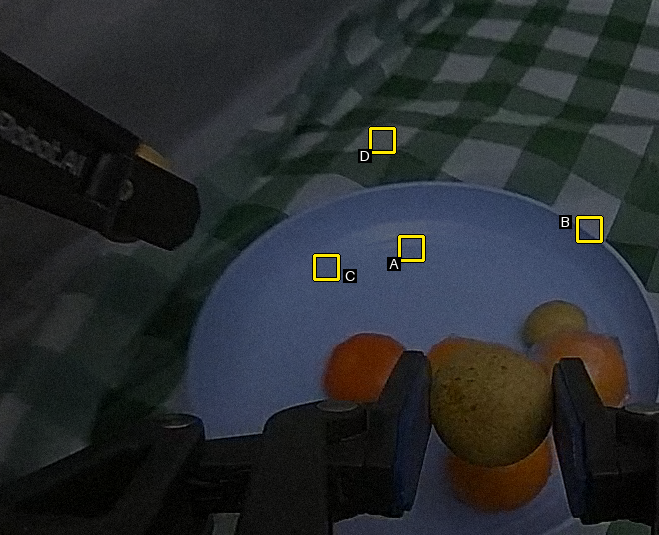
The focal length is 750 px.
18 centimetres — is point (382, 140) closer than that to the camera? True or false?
False

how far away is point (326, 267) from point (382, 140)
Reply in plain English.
Approximately 8.5 centimetres.

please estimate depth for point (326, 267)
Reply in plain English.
It's about 36.1 centimetres away.

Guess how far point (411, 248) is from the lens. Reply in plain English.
Close to 36.4 centimetres.

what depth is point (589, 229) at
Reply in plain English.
About 33.5 centimetres.

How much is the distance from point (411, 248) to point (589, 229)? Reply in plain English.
That's roughly 8.6 centimetres.

